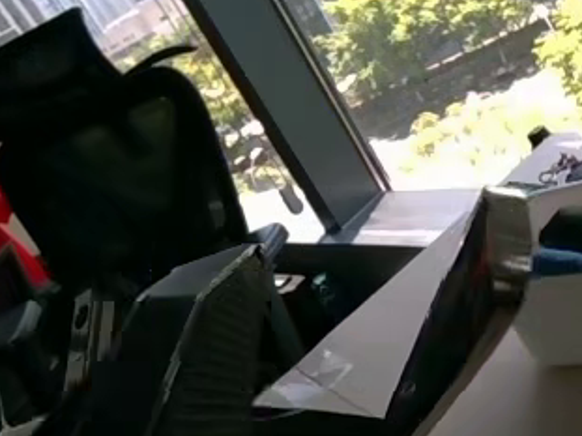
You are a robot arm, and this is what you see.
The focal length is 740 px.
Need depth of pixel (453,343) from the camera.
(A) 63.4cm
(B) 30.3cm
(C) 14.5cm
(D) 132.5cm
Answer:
C
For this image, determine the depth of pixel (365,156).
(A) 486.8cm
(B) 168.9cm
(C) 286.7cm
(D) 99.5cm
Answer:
B
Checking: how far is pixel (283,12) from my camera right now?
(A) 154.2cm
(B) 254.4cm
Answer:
A
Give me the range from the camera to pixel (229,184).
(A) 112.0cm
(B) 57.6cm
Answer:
A
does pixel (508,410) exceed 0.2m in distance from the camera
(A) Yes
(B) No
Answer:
A
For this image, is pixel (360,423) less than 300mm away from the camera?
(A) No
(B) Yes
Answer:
B
